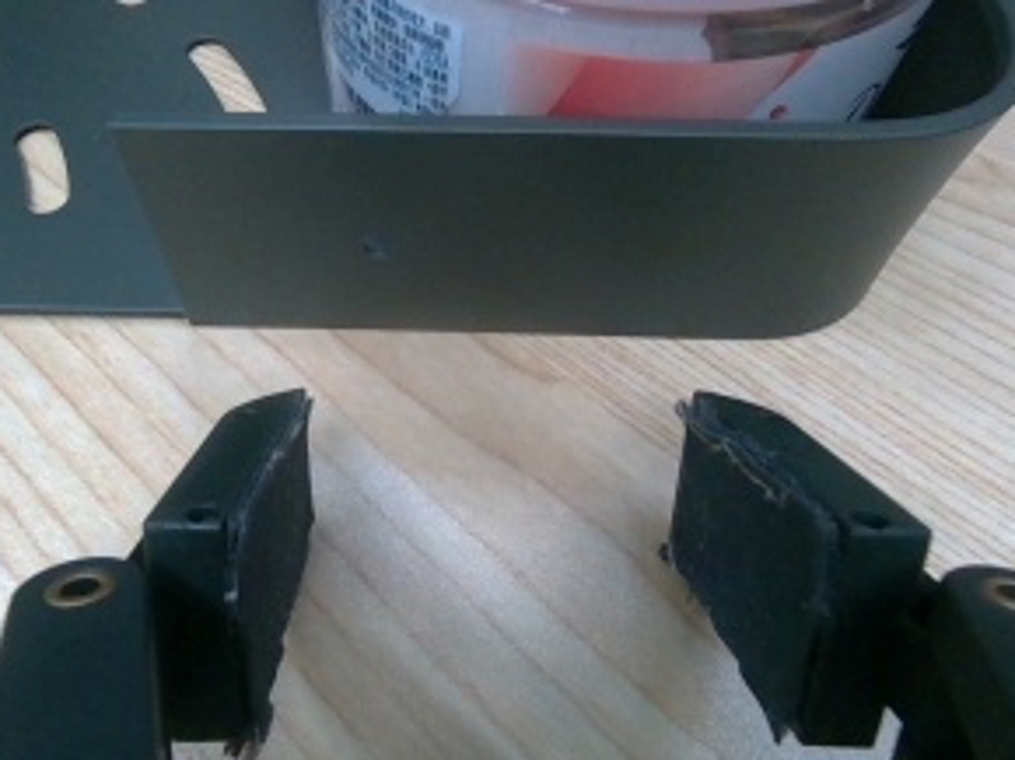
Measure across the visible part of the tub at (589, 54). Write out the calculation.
Real span ≈ 7.7 cm
Edges: (330, 61), (897, 61)
Span in pixels = 897 - 330 = 567 px
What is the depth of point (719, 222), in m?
0.104
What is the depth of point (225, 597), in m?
0.066
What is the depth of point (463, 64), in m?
0.095
